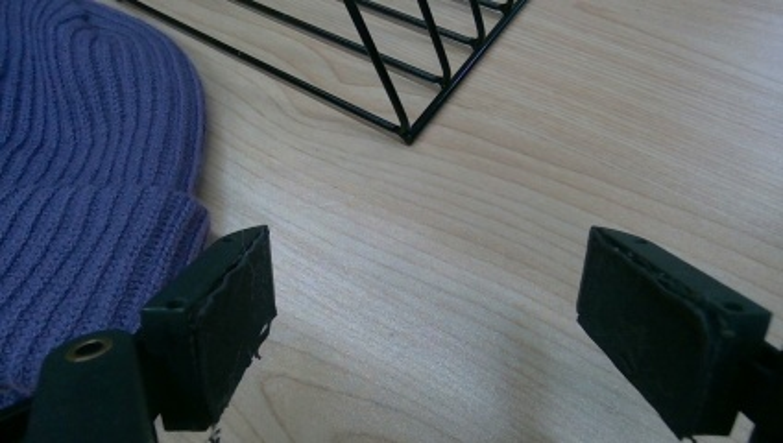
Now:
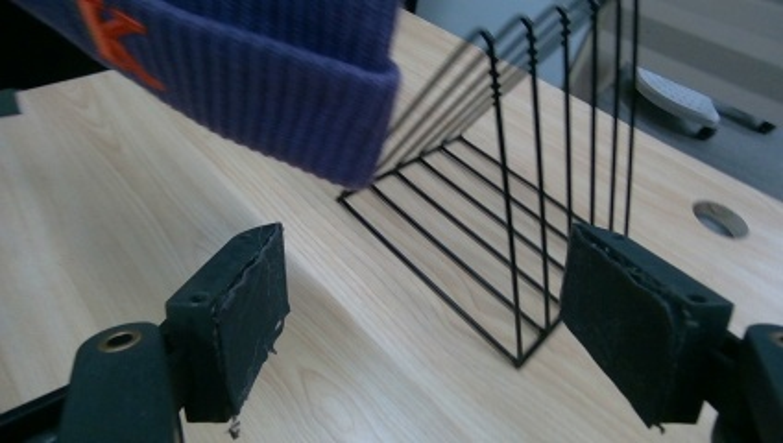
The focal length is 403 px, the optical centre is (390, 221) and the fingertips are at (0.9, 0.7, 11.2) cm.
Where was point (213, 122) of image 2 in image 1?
out of view
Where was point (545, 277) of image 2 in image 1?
[426, 11]
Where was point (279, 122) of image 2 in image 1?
out of view
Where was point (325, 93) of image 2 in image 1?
out of view
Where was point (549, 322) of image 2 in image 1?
[449, 75]
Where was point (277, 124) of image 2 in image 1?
out of view
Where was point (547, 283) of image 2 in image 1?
[431, 17]
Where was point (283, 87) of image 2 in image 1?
out of view
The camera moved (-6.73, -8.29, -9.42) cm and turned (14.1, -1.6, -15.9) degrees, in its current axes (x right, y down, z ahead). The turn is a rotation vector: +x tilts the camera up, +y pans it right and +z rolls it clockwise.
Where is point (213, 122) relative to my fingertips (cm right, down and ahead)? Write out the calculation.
Same point in image 1: out of view, so can't triangulate
Estimated depth: about 18.2 cm
Right of the camera = (x - centre x) * depth / focal length = (213 - 390) * 18.2 / 403 = -8.0 cm
Down from the camera = (y - centre y) * depth / focal length = (122 - 221) * 18.2 / 403 = -4.5 cm
Offset = (right, down, depth) - fingertips = (-8.0, -4.5, 18.2) - (0.9, 0.7, 11.2) = (-8.9, -5.2, 7.0) cm
Would the fingertips close on that exact spot? no
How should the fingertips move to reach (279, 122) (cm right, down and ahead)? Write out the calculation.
Same point in image 1: out of view, so can't triangulate
Estimated depth: about 17.4 cm
Right of the camera = (x - centre x) * depth / focal length = (279 - 390) * 17.4 / 403 = -4.8 cm
Down from the camera = (y - centre y) * depth / focal length = (122 - 221) * 17.4 / 403 = -4.3 cm
Offset = (right, down, depth) - fingertips = (-4.8, -4.3, 17.4) - (0.9, 0.7, 11.2) = (-5.7, -5.0, 6.2) cm
Would the fingertips close on that exact spot? no
